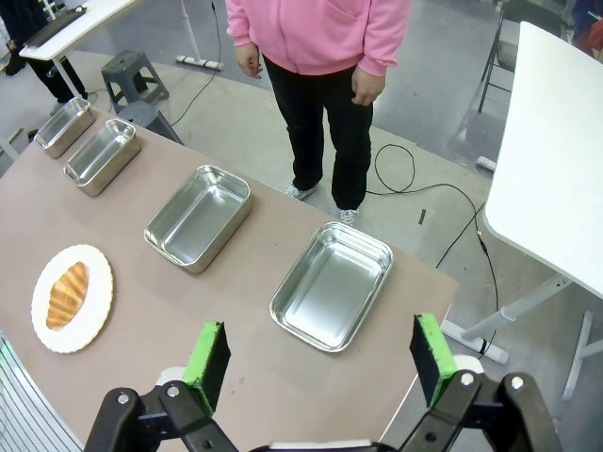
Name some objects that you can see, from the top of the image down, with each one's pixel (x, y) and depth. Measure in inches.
1. white table: [98, 13]; 48.9 in
2. black keyboard: [63, 19]; 50.2 in
3. folding chair: [503, 55]; 64.3 in
4. gray plastic stool: [123, 69]; 72.6 in
5. gray plastic stool: [141, 113]; 59.2 in
6. rectangular metal tray: [65, 127]; 31.9 in
7. rectangular metal tray: [103, 157]; 28.7 in
8. white table: [545, 201]; 23.9 in
9. rectangular metal tray: [193, 226]; 24.3 in
10. rectangular metal tray: [328, 294]; 21.2 in
11. croissant: [68, 294]; 20.5 in
12. white plate: [96, 307]; 21.1 in

